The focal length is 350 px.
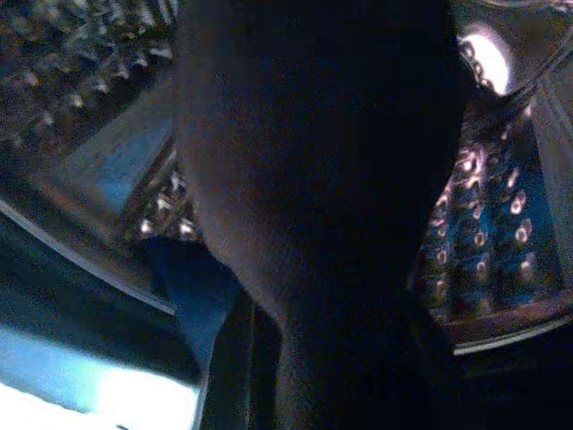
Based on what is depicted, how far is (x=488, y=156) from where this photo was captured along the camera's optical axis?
1.226 feet

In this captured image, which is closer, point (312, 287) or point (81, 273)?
point (312, 287)

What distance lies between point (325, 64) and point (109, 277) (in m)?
0.217

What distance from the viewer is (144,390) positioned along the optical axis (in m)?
0.210

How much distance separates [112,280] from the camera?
23.2 cm

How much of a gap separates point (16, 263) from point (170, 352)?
10.3 cm

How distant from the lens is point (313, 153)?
0.229 ft

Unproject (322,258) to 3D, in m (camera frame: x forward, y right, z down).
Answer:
(0.070, 0.008, 0.009)

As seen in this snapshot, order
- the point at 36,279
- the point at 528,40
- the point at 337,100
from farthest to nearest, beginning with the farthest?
1. the point at 528,40
2. the point at 36,279
3. the point at 337,100

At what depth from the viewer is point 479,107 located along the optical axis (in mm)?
396

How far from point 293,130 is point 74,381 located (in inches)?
8.32

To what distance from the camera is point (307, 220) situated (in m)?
0.070

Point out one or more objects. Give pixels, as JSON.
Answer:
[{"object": "perforated drum", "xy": [483, 224]}, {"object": "navy blue cloth", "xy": [192, 291]}]

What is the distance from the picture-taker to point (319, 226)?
0.070 meters

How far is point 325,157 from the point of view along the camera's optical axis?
0.070m

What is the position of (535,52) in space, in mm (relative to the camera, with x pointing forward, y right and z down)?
(346, 250, -161)

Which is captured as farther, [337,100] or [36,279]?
[36,279]
